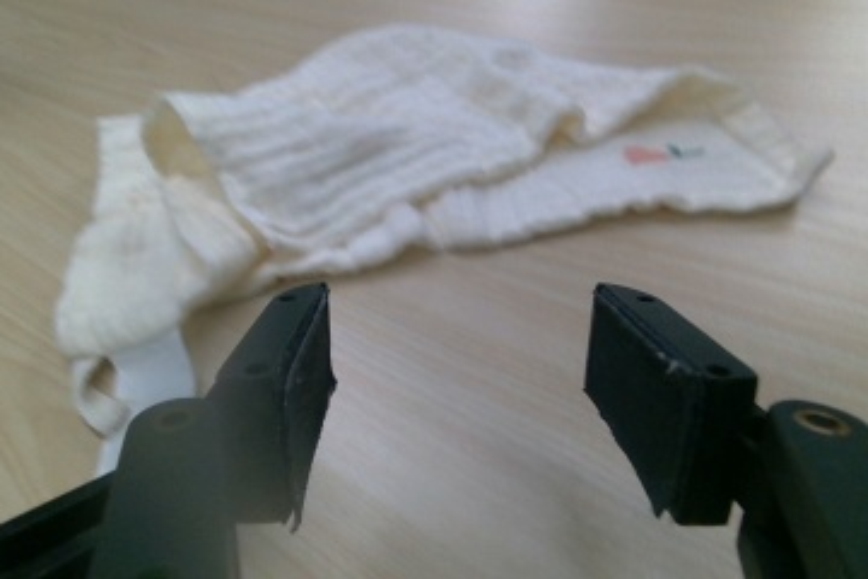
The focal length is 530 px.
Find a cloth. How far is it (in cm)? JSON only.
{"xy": [437, 138], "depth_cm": 22.7}
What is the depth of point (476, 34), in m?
0.28
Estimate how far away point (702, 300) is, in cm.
15.7
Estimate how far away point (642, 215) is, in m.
0.18
